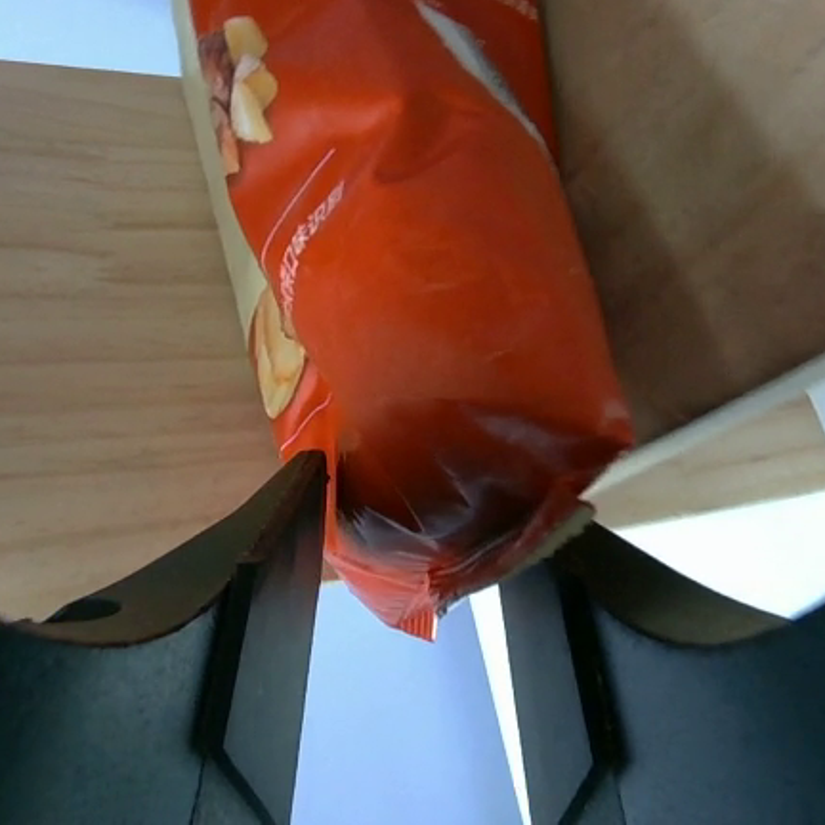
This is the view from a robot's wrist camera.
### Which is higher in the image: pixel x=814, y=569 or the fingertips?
the fingertips

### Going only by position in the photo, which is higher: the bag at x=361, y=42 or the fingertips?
the bag at x=361, y=42

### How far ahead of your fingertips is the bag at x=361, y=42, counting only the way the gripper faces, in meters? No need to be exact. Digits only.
0.03

